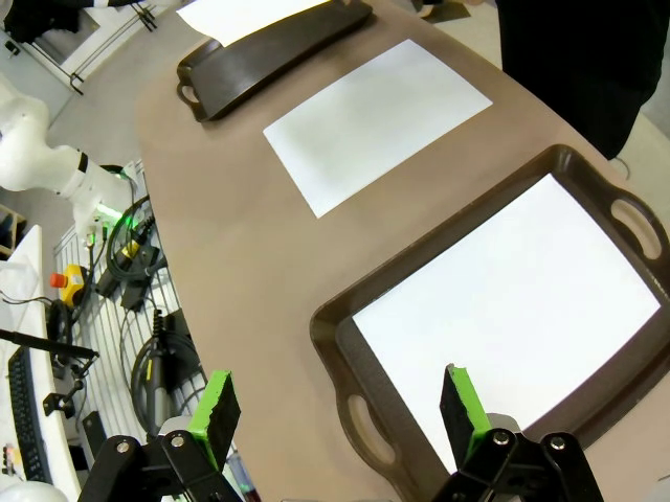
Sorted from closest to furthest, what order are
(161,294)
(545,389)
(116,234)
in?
(545,389) < (161,294) < (116,234)

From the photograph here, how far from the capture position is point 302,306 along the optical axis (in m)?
0.47

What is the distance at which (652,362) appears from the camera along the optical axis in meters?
0.29

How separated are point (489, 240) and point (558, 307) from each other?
0.11 metres

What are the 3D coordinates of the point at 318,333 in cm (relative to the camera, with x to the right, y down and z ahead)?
(-2.0, 7.9, 41.8)

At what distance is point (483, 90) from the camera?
19.14 inches

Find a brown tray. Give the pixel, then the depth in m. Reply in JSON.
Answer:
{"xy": [327, 314], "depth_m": 0.423}

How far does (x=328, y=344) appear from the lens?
418 millimetres

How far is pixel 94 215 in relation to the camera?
31.31 inches

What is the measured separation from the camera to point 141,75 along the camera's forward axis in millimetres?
2768

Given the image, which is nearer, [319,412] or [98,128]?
[319,412]

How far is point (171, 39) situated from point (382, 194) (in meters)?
3.47

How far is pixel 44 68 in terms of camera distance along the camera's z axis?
296.8cm

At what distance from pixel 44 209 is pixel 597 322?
369.8 cm

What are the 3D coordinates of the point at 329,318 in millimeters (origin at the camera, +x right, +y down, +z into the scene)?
(-9, 64, 426)

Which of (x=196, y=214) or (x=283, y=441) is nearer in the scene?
(x=283, y=441)

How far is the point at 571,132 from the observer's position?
0.42 meters

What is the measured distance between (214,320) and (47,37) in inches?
180.47
